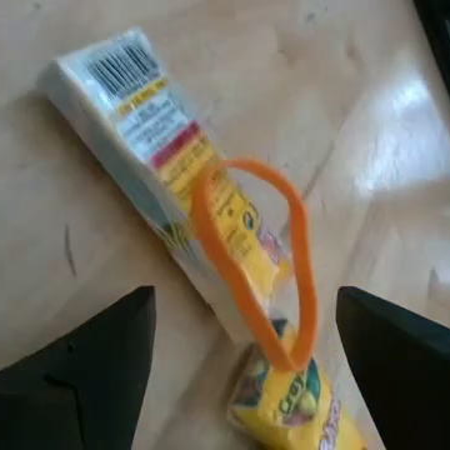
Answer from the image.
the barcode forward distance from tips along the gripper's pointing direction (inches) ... 0.5
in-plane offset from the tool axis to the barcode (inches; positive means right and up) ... -1.3, +2.3
